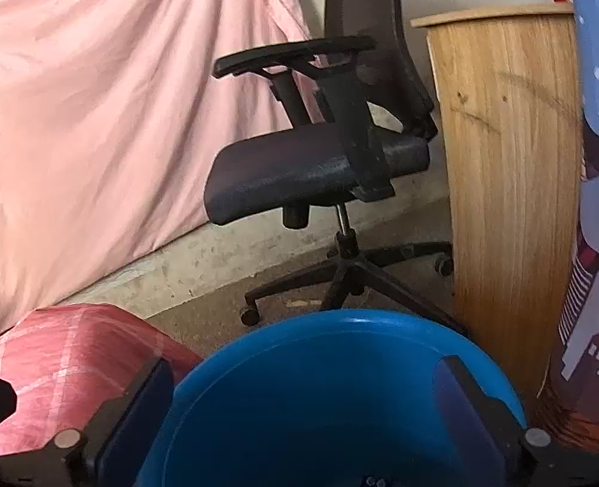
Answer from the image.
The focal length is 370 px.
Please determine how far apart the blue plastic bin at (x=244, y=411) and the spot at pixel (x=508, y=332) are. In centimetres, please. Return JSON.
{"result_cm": 53.0}
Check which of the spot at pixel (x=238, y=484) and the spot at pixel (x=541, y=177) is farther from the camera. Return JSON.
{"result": "spot at pixel (x=541, y=177)"}
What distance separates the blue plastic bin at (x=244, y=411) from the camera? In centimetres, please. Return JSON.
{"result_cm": 29.9}
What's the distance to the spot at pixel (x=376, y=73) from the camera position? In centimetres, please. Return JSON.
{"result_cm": 58.8}
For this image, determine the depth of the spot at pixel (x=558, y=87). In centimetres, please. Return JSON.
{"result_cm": 33.5}
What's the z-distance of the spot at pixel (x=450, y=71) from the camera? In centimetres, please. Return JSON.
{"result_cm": 50.1}
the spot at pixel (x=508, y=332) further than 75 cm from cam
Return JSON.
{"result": false}
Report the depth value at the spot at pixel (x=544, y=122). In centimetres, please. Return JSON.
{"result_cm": 37.9}
